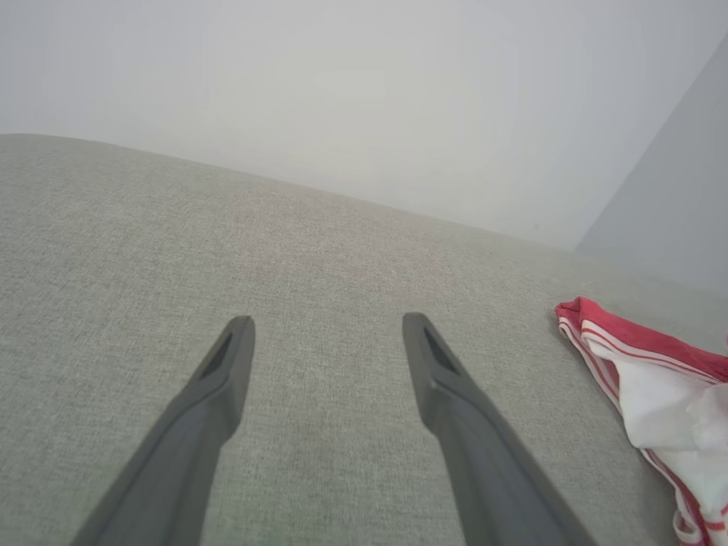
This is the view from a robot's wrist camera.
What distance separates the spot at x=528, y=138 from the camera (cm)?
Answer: 62.7 centimeters.
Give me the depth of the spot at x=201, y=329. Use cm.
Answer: 21.3 centimeters.
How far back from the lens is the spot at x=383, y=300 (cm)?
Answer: 27.6 centimeters.
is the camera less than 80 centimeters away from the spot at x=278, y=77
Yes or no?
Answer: Yes.
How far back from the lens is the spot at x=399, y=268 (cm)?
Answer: 31.5 centimeters.
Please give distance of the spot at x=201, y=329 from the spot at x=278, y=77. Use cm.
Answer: 46.2 centimeters.
